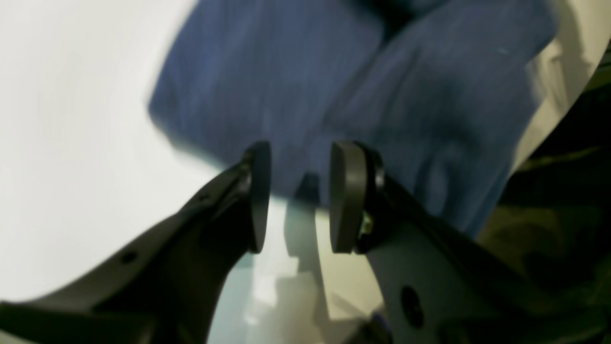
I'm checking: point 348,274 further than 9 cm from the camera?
Yes.
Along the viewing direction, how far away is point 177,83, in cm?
Approximately 13.7 cm.
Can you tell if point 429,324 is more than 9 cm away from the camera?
No.
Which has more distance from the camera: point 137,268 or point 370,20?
The more distant is point 370,20.
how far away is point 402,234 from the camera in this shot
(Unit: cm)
Approximately 7.4 cm.
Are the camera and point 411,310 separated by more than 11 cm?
No.
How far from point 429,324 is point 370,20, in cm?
The distance is about 16.8 cm.
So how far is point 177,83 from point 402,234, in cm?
Somewhere around 13.3 cm.
